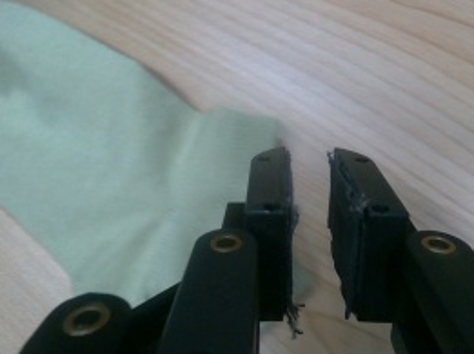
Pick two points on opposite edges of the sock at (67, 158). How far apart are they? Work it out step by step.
Actual size ~ 7.9 cm
Edges: (33, 236), (115, 54)
Size in pixels = sqrt((115 - 33)**2 + (236 - 54)**2) = 200 px
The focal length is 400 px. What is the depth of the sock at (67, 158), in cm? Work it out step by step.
Depth = focal length * actual size / size in pixels = 400 * 7.9 / 200 = 15.8 cm
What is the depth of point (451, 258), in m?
0.067
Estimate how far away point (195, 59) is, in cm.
16.7
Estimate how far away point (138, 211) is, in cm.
14.5
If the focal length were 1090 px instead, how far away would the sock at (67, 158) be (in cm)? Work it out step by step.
Depth = focal length * actual size / size in pixels = 1090 * 7.9 / 200 = 43.1 cm
